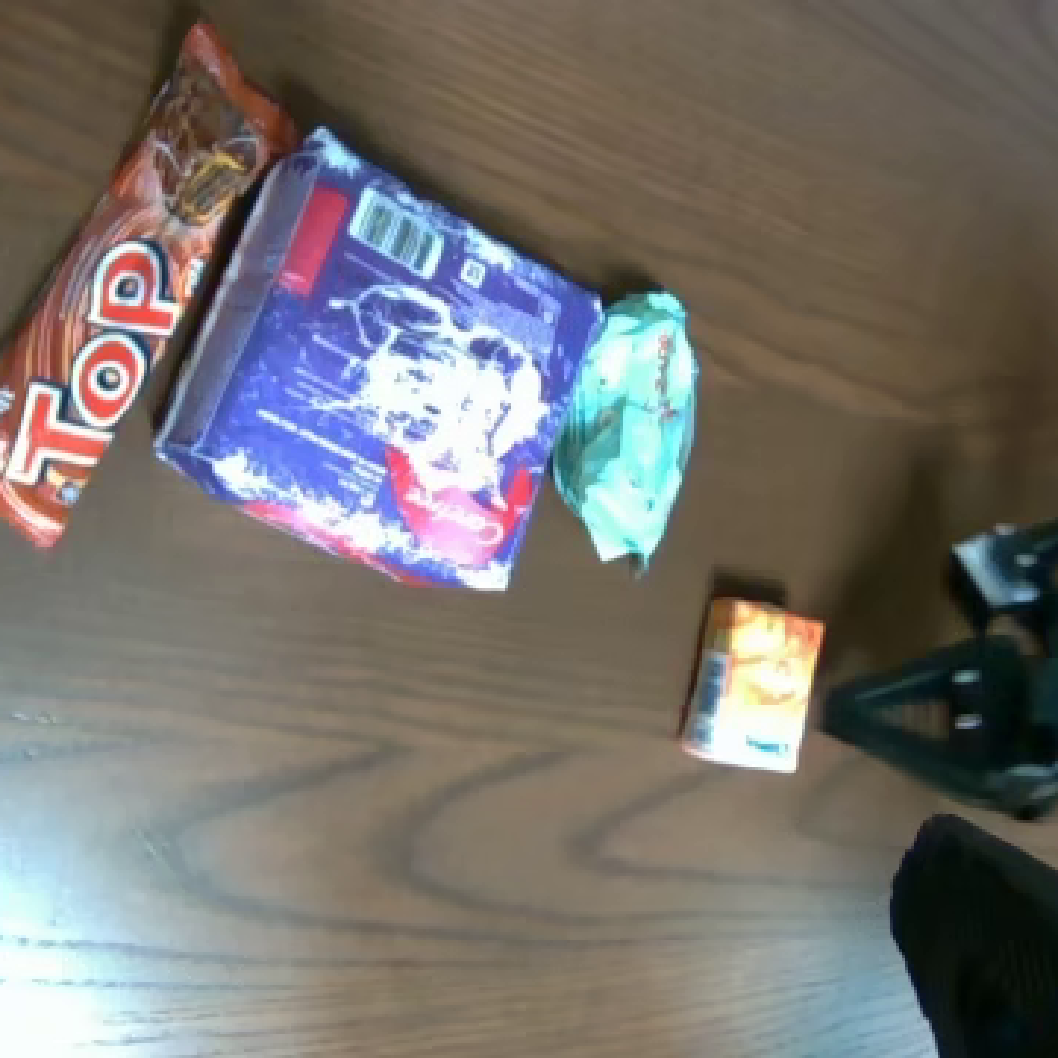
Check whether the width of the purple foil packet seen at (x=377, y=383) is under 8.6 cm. no
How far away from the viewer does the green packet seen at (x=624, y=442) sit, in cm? roughly 37.9 cm
